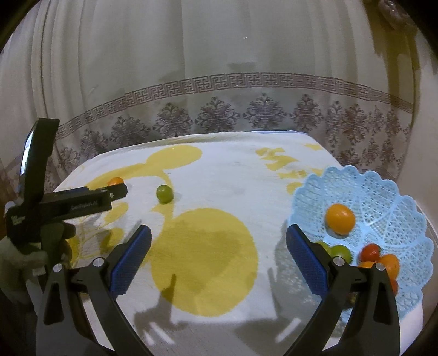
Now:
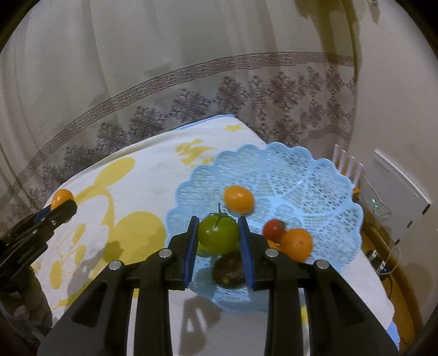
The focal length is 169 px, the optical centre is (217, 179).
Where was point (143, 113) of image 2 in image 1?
[216, 105]
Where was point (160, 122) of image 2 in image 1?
[232, 120]
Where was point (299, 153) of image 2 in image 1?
[389, 186]
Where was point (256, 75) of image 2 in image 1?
[337, 101]
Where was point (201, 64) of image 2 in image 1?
[287, 74]
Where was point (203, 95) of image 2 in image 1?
[281, 106]
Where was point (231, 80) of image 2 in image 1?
[309, 99]
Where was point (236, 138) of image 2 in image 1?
[320, 158]
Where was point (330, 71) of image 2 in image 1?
[391, 113]
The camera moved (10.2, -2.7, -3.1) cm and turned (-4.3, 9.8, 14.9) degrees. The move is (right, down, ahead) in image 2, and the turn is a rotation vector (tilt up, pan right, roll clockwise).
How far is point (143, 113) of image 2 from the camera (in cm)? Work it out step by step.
Match in image 1: (216, 105)
Lens distortion: too large to triangulate
Depth ≈ 49.6 cm
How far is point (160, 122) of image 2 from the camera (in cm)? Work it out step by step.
Match in image 1: (232, 120)
Lens distortion: too large to triangulate
Depth ≈ 54.6 cm
